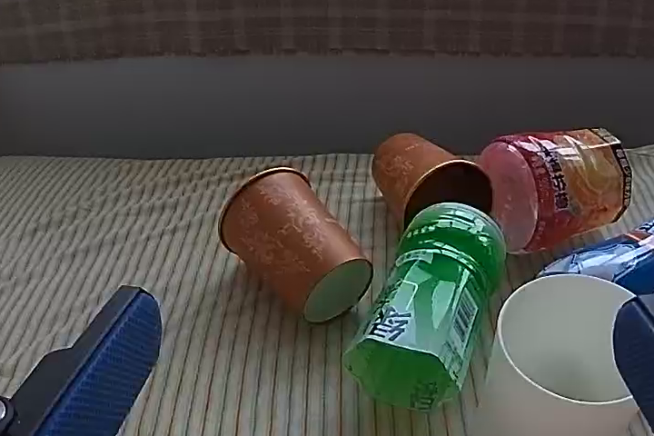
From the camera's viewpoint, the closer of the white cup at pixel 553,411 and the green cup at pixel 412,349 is the white cup.
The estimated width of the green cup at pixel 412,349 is 0.056m.
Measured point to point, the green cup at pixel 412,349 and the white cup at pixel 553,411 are 0.080m apart.
